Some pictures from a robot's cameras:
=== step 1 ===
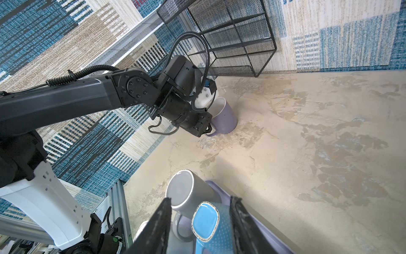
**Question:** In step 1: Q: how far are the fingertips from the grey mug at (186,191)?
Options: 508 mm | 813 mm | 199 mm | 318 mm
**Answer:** 199 mm

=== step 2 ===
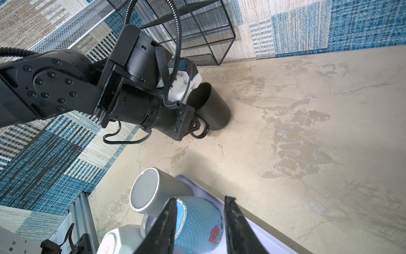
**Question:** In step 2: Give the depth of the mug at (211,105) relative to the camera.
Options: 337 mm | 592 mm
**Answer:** 337 mm

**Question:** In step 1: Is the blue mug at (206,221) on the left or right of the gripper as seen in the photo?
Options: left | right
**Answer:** right

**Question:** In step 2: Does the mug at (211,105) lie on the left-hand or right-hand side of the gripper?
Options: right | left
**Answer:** right

